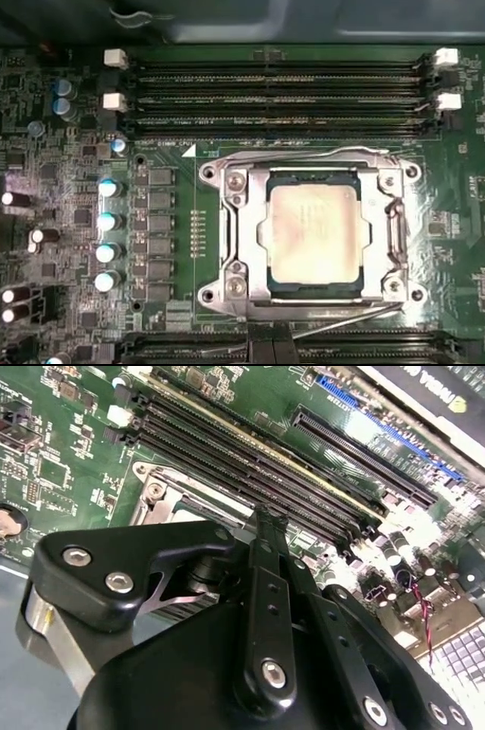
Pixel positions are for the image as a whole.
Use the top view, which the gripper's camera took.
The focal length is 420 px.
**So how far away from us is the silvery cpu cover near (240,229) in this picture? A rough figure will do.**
19 centimetres

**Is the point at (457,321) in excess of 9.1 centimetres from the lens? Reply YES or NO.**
YES

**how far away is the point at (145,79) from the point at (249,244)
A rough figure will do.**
9 centimetres

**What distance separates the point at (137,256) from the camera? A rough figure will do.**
19 centimetres

